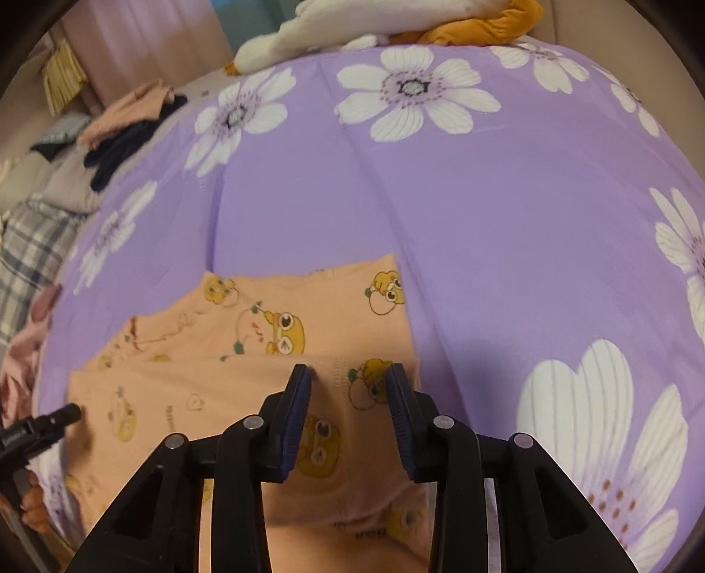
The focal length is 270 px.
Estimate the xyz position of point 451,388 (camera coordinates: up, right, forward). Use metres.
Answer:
(-0.044, 0.051, 0.128)

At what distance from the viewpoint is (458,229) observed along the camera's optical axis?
0.176m

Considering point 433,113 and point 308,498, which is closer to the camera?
point 308,498

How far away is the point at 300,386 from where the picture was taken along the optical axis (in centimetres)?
10.4

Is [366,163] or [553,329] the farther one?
[366,163]

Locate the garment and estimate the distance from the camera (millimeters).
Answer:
[247,352], 152 millimeters

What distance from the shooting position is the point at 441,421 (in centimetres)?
7.7

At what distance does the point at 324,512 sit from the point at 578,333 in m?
0.171

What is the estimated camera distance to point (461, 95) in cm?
26.8

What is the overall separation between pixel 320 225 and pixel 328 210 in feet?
0.055

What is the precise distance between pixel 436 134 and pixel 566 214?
0.160m

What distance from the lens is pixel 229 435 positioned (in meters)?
0.069

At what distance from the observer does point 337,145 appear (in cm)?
26.5

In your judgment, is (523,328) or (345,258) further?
(345,258)

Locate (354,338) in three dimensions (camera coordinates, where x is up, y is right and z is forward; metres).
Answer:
(-0.019, 0.001, 0.142)

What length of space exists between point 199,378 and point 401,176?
0.731 ft

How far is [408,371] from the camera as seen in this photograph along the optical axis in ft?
0.429

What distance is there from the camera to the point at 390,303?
148mm
